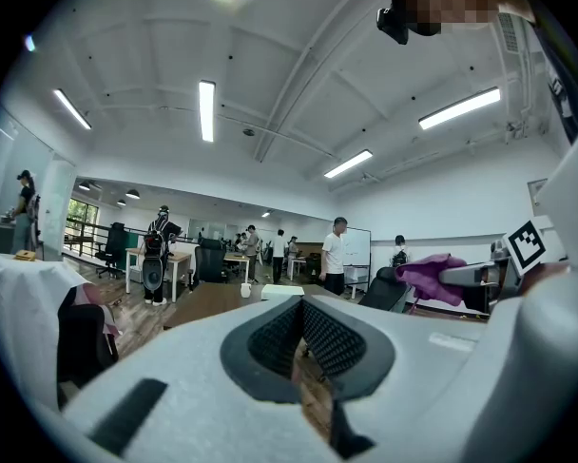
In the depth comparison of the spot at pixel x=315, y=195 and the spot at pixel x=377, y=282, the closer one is the spot at pixel x=377, y=282.
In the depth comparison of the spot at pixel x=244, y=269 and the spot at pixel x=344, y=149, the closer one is the spot at pixel x=344, y=149.
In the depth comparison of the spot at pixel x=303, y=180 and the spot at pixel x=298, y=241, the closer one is the spot at pixel x=303, y=180.
